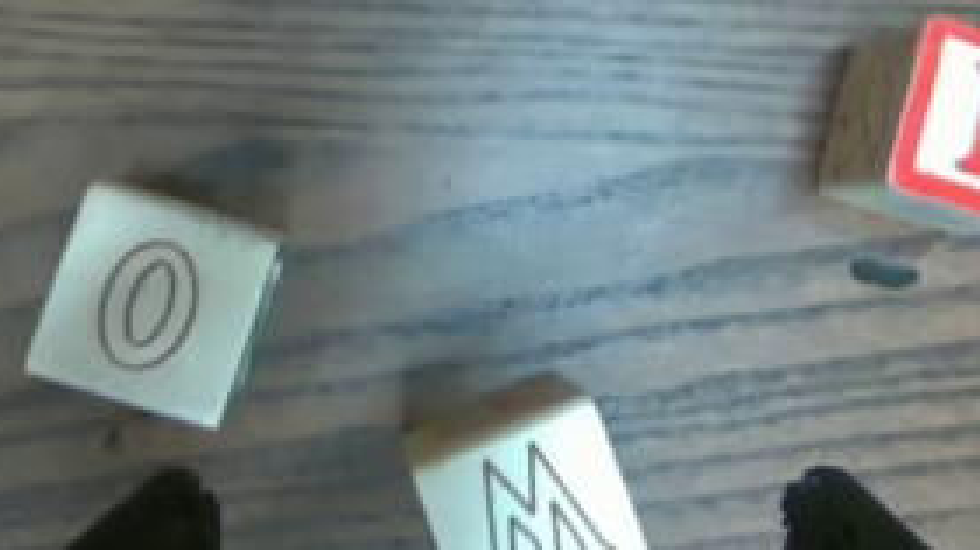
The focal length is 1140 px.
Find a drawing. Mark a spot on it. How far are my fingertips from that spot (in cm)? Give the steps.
Where the fingertips would meet: pixel (472, 532), depth ≈ 9.5 cm
Drawing: pixel (148, 299), depth ≈ 16.9 cm
Ahead = object depth - fingertip depth = 16.9 - 9.5 = 7.4 cm
Right of the fingertips ≈ -4.9 cm
Down from the fingertips ≈ -0.8 cm
Distance = sqrt(ahead^2 + right^2 + down^2) = sqrt(7.4^2 + (-4.9)^2 + (-0.8)^2) = 8.9 cm
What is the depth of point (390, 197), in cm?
20.5
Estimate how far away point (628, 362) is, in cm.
20.7
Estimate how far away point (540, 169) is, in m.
0.208
